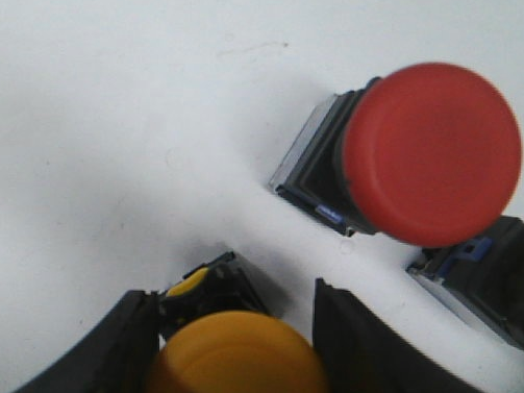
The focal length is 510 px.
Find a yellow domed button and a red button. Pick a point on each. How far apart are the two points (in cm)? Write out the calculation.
Yellow domed button: pixel (236, 387), depth ~ 10.1 cm
Red button: pixel (431, 146), depth ~ 10.5 cm
Difference in the image plane ~ 6.2 cm
Depth difference = 10.5 - 10.1 = 0.4 cm
Total distance = sqrt(difference in the image plane**2 + depth difference**2) = sqrt(6.2**2 + 0.4**2) = 6.2 cm
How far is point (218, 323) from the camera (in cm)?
10.6
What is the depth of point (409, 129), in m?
0.105
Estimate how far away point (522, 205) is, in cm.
19.1
